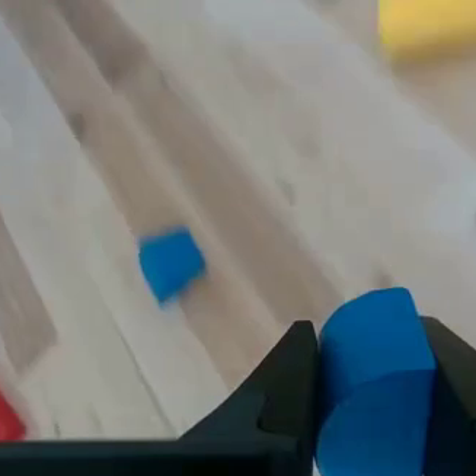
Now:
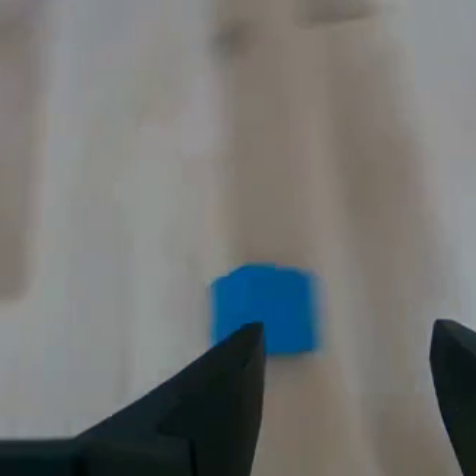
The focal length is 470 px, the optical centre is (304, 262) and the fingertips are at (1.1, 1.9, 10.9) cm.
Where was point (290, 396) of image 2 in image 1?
[206, 307]
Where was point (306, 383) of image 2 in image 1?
[212, 297]
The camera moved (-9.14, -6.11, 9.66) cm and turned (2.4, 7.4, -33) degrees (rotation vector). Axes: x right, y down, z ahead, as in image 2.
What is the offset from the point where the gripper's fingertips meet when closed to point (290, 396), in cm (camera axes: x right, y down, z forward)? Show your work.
Match in image 1: (206, 307)
Lens distortion: small
Without the rotation = (206, 307) rotated by (-2.4, -7.4, 33) degrees = (129, 247)
Disparity in x = 129 - 290 = -161 px
Pixels from centre = 129 - 304 = -175 px
Depth = (focal length * move right - pixels from centre * move ahead) / disparity = (470 * (-9.14) - (-175) * 9.66) / (-161) = (-4295.8 - (-1690.5)) / (-161) = -2605.3 / (-161) = 16.2 cm
Right of the camera = (x - centre x) * depth / focal length = (290 - 304) * 16.2 / 470 = -0.5 cm
Down from the camera = (y - centre y) * depth / focal length = (396 - 262) * 16.2 / 470 = 4.6 cm
From the fingertips = (right, down, depth) - fingertips = (-0.5, 4.6, 16.2) - (1.1, 1.9, 10.9) = (-1.6, 2.7, 5.3) cm
Would closing now pinch that exact spot? no
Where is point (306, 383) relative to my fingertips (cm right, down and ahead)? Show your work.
Match in image 1: (212, 297)
Lens distortion: small
Without the rotation = (212, 297) rotated by (-2.4, -7.4, 33) degrees = (140, 242)
Disparity in x = 140 - 306 = -166 px
Pixels from centre = 140 - 304 = -164 px
Depth = (focal length * move right - pixels from centre * move ahead) / disparity = (470 * (-9.14) - (-164) * 9.66) / (-166) = (-4295.8 - (-1584.24)) / (-166) = -2711.56 / (-166) = 16.3 cm
Right of the camera = (x - centre x) * depth / focal length = (306 - 304) * 16.3 / 470 = 0.1 cm
Down from the camera = (y - centre y) * depth / focal length = (383 - 262) * 16.3 / 470 = 4.2 cm
From the fingertips = (right, down, depth) - fingertips = (0.1, 4.2, 16.3) - (1.1, 1.9, 10.9) = (-1.0, 2.3, 5.4) cm
Would closing now pinch that exact spot? no
